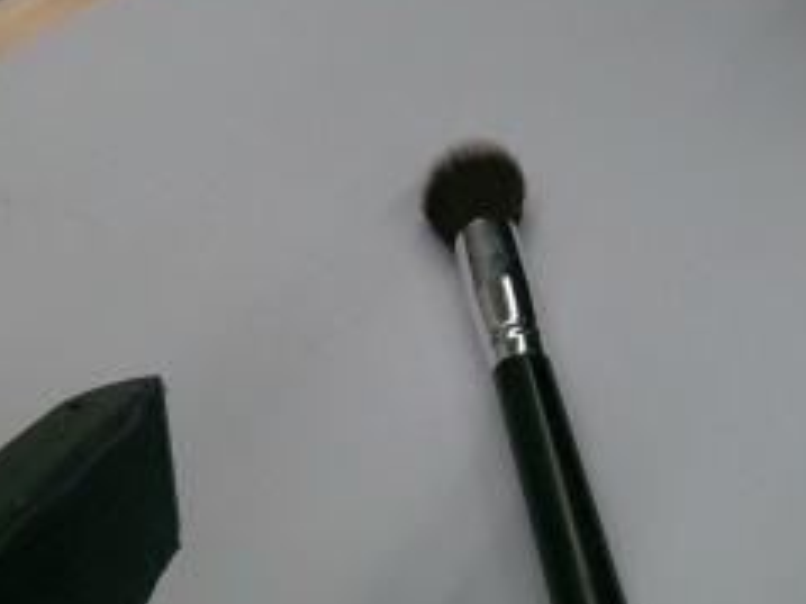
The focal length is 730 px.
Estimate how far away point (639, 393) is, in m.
0.207
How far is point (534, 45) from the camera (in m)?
0.315
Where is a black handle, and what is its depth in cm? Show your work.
Position in the image: (585, 588)
Opposite edges: (530, 521), (592, 504)
Apparent size = sqrt((592 - 530)^2 + (521 - 504)^2) = 64 px
Real size: about 1.5 cm
Depth = focal length * real size / apparent size = 730 * 1.5 / 64 = 17.1 cm
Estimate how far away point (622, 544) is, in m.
0.181
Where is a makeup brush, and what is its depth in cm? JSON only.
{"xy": [473, 187], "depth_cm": 23.2}
